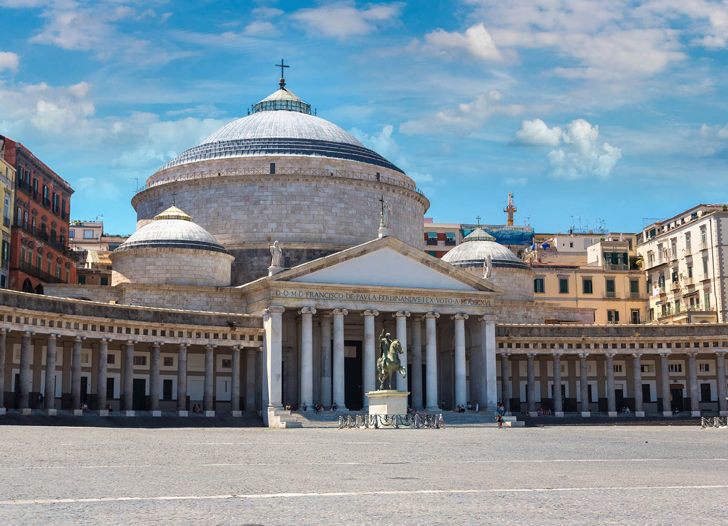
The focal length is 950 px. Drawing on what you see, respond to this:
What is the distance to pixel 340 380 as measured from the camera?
58969mm

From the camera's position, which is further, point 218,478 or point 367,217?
point 367,217

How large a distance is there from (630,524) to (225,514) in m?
5.94

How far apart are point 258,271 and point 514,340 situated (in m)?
18.9

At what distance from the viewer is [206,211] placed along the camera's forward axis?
231 ft

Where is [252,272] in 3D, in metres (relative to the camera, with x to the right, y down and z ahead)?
(-7.98, 0.66, 67.94)

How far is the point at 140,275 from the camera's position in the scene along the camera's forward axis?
6353 centimetres

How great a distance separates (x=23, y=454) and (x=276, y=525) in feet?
47.4

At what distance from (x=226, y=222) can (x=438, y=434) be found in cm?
3174

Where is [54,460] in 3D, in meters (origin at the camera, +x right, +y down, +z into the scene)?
(-7.70, 4.91, 23.52)

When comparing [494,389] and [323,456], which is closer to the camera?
[323,456]

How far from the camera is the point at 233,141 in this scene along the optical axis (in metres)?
72.5

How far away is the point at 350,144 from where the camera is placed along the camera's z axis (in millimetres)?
74312

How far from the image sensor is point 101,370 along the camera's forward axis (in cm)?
5419

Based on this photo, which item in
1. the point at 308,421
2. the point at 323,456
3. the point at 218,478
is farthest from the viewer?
the point at 308,421

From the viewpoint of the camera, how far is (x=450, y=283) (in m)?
62.6

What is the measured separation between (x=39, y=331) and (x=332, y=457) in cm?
2872

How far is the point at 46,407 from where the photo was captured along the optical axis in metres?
50.3

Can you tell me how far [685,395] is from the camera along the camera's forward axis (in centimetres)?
7238

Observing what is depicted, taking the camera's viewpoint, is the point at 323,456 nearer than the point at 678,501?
No

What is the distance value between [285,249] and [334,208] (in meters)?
5.20

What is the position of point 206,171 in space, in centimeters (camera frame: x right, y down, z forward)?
(-1180, -685, 7094)

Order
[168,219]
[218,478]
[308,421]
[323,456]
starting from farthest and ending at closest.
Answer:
[168,219], [308,421], [323,456], [218,478]
